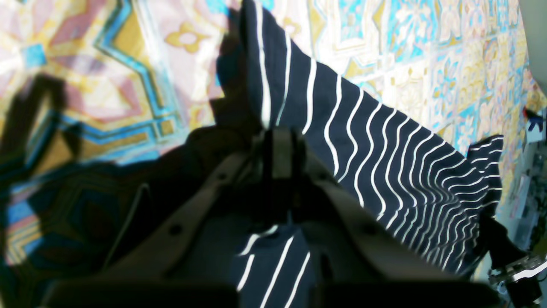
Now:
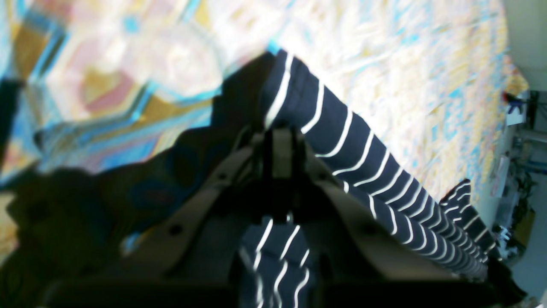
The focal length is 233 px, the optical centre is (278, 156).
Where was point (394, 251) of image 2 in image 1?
on the gripper
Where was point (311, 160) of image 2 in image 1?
on the gripper
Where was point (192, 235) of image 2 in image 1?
on the gripper
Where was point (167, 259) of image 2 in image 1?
on the gripper
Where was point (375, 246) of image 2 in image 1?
on the gripper
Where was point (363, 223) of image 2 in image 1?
on the gripper
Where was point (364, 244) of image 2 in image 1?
on the gripper
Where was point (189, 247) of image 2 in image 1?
on the gripper
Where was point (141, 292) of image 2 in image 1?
on the gripper
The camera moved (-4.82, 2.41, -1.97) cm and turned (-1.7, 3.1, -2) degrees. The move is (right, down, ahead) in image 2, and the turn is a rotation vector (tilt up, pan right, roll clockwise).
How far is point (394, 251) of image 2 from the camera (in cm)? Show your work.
Same point in image 1: it moves with the camera, so can't triangulate
Estimated depth ≈ 5.9 cm
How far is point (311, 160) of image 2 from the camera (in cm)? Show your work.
Same point in image 1: it moves with the camera, so can't triangulate
Estimated depth ≈ 9.6 cm
